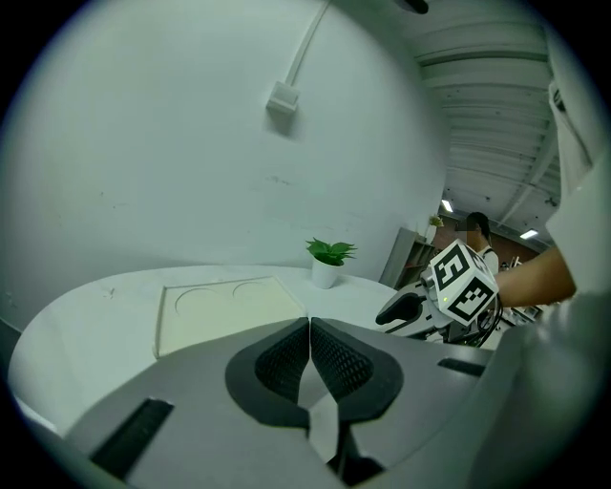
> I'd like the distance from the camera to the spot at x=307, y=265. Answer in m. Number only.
0.643
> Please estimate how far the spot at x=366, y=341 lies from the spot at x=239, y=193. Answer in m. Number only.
0.464
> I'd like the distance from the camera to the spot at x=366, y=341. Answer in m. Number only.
0.066
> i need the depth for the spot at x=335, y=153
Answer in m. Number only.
0.499
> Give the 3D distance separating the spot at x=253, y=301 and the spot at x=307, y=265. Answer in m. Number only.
0.406
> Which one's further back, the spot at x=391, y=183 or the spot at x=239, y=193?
spot at x=391, y=183
